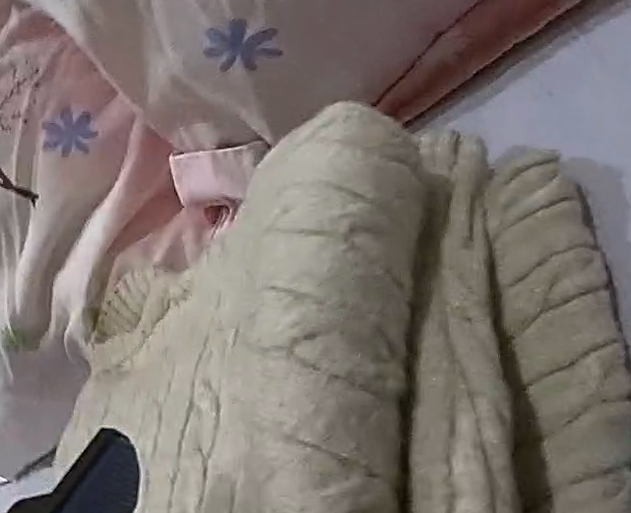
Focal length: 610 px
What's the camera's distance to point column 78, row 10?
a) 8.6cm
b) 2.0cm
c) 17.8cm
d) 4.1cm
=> c
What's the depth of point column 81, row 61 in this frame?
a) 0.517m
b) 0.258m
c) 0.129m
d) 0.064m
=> b
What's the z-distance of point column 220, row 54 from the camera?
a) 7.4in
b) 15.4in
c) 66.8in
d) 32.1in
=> a
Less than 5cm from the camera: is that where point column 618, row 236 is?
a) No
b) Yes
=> a
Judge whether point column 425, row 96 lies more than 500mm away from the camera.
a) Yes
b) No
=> b
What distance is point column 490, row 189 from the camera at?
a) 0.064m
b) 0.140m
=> b
